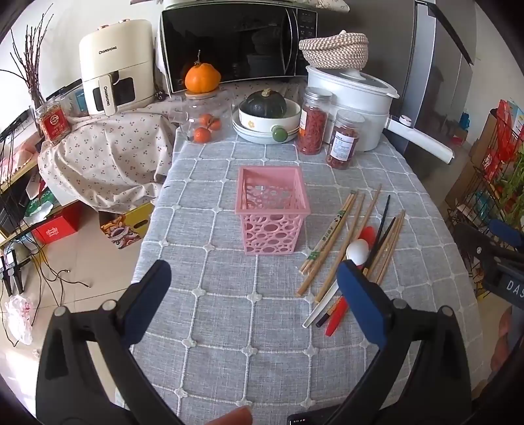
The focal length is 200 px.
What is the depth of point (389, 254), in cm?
25.8
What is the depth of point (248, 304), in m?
0.228
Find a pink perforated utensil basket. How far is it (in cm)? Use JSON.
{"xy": [272, 212], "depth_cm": 20.3}
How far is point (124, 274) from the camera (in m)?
0.562
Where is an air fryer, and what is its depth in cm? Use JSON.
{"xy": [116, 65], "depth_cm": 34.2}
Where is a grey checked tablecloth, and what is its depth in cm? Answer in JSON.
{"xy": [229, 314], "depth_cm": 21.9}
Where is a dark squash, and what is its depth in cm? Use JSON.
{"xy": [267, 105], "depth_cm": 41.0}
